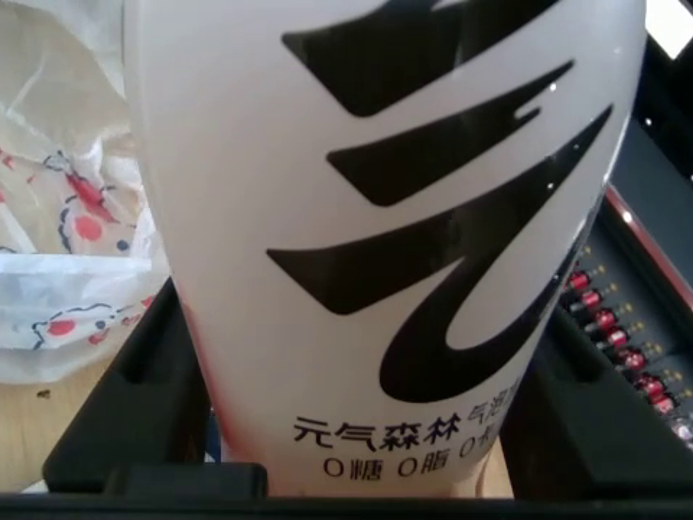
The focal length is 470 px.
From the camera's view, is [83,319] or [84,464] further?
[83,319]

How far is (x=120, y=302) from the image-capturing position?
219 mm

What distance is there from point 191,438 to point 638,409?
72mm

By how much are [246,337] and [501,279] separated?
0.034 m

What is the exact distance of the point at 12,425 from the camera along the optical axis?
0.598ft

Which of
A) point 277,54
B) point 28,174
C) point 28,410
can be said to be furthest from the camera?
point 28,174

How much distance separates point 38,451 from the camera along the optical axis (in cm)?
18.6

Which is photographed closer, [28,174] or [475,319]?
[475,319]

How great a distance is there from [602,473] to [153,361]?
0.072 m

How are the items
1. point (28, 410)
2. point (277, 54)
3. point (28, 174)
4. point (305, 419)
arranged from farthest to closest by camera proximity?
point (28, 174), point (28, 410), point (305, 419), point (277, 54)

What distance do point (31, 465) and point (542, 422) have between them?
0.642ft

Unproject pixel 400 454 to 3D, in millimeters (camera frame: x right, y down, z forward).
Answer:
(8, 31, 75)

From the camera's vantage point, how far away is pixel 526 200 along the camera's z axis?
56mm

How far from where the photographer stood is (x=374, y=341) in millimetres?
62

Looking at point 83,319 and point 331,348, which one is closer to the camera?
point 331,348

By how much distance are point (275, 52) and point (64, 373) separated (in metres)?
0.205

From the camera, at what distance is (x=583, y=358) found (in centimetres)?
8.7

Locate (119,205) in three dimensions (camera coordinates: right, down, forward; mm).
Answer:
(-159, -38, 322)

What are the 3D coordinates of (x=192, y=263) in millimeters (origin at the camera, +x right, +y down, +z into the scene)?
(-20, 0, 61)

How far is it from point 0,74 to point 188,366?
315mm

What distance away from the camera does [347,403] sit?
68 millimetres

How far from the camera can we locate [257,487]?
0.198ft

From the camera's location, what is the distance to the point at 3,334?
0.590ft
